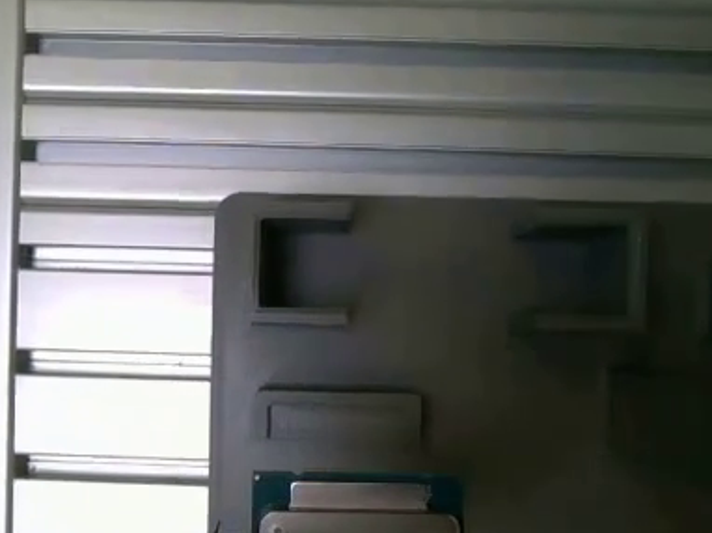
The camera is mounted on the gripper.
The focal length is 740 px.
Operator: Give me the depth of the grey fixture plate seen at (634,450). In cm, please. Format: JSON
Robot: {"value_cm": 27.0}
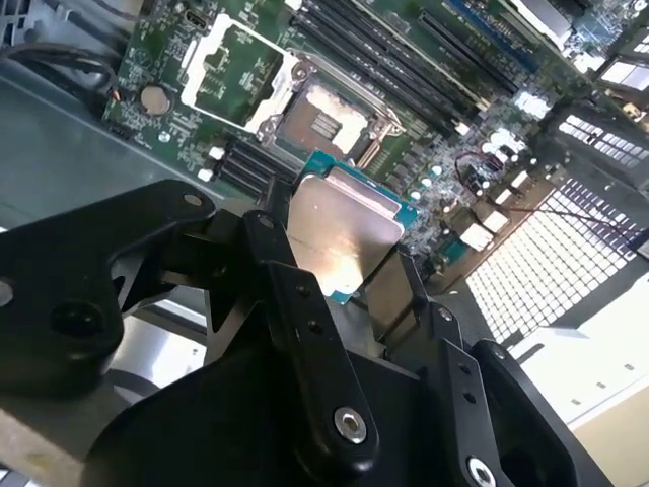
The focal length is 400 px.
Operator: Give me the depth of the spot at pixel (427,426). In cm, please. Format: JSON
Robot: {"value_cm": 7.8}
